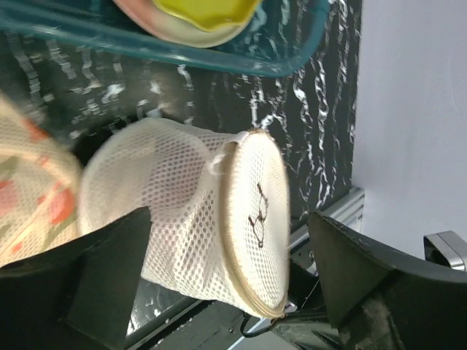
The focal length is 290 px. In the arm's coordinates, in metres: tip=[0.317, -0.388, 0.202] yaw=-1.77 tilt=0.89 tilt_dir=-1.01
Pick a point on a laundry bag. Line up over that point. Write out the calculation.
Laundry bag: pixel (213, 189)
Spot straight below the gripper: (141, 170)
Offset right in the image ~ 0.026 m
Offset up in the image ~ -0.005 m
Image right, in the arm's axes = (cos(yaw), sin(yaw)) = (cos(-1.77), sin(-1.77)) = (-0.198, -0.980)
Image up, in the arm's axes = (-sin(yaw), cos(yaw)) = (0.980, -0.198)
Move = offset right * image right + offset up * image up = 0.026 * (-0.198, -0.980) + (-0.005) * (0.980, -0.198) = (-0.010, -0.024) m
Target = tip + move = (0.317, -0.388) + (-0.010, -0.024) = (0.307, -0.412) m
Length of the move = sqrt((-0.010)**2 + (-0.024)**2) = 0.026 m
Lined up already (within 0.02 m)? 0.026 >= 0.02, so no
